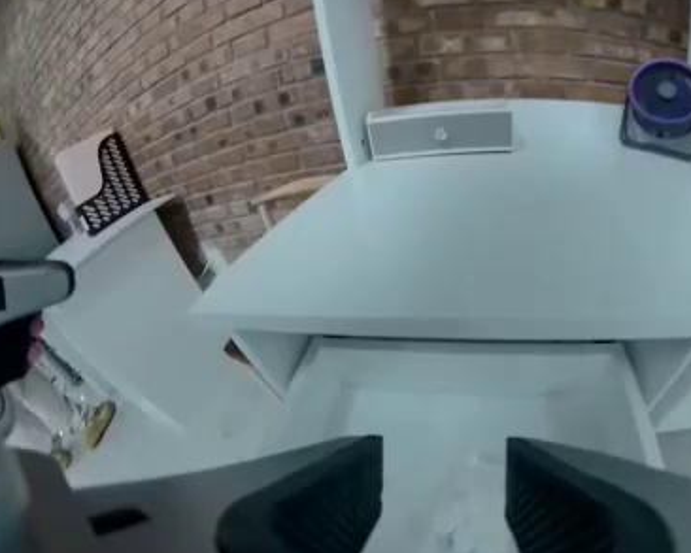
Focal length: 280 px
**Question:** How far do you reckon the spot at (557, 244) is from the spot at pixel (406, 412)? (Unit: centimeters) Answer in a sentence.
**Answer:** That's roughly 30.5 centimetres.

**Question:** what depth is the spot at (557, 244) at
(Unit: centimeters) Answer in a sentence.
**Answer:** That's 17.0 centimetres.

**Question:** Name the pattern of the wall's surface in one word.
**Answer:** brick

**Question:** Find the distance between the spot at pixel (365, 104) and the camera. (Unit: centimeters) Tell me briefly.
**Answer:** Maybe 48.1 centimetres.

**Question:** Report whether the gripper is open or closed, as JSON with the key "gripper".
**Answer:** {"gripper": "open"}

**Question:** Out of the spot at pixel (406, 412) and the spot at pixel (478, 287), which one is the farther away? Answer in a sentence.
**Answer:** The spot at pixel (406, 412), it's more distant.

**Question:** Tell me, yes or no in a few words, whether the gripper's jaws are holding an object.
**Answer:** No, they're empty.

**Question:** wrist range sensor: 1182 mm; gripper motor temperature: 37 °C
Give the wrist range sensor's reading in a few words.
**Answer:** 1182 mm

